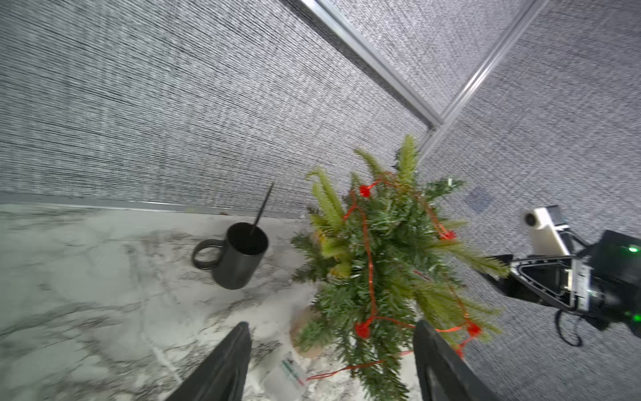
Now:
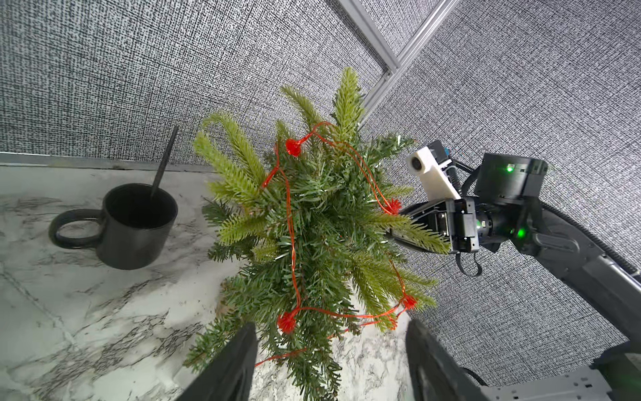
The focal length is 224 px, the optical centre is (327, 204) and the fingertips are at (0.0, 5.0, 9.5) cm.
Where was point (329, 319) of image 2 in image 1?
[398, 331]
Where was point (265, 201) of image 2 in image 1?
[347, 228]
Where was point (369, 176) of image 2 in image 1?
[426, 211]
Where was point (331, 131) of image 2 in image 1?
[392, 178]
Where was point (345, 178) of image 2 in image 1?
[406, 213]
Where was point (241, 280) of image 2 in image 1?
[331, 287]
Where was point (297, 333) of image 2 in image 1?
[367, 347]
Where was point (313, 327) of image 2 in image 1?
[384, 337]
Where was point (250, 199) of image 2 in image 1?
[336, 227]
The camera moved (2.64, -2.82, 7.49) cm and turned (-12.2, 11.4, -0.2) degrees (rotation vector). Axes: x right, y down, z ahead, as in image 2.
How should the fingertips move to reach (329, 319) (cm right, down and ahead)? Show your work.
Same point in image 1: (398, 331)
Lens distortion: small
Without the rotation = (398, 331) rotated by (12.2, -11.4, 0.2) degrees = (347, 271)
Shift in y = 271 - 319 = -48 px
Pixels from centre = 271 - 204 = 67 px
Depth = (focal length * move down - pixels from centre * move ahead) / shift = (224 * (-2.82) - 67 * 7.49) / (-48) = (-631.68 - 501.83) / (-48) = -1133.51 / (-48) = 23.6 cm
Right of the camera: about 0.2 cm
Down from the camera: about 11.3 cm
Offset = (right, down, depth) - fingertips = (0.2, 11.3, 23.6) - (0.0, 5.0, 9.5) = (0.2, 6.3, 14.1) cm
Between the fingers? no
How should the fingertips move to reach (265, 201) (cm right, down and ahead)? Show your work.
Same point in image 1: (347, 228)
Lens distortion: small
Without the rotation = (347, 228) rotated by (12.2, -11.4, 0.2) degrees = (302, 180)
Shift in x = 302 - 265 = 37 px
Pixels from centre = 302 - 327 = -25 px
Depth = (focal length * move right - pixels from centre * move ahead) / shift = (224 * 2.64 - (-25) * 7.49) / 37 = (591.36 - (-187.25)) / 37 = 778.61 / 37 = 21.0 cm
Right of the camera = (x - centre x) * depth / focal length = (265 - 327) * 21.0 / 224 = -5.8 cm
Down from the camera = (y - centre y) * depth / focal length = (201 - 204) * 21.0 / 224 = -0.3 cm
Offset = (right, down, depth) - fingertips = (-5.8, -0.3, 21.0) - (0.0, 5.0, 9.5) = (-5.8, -5.3, 11.5) cm
Between the fingers? no
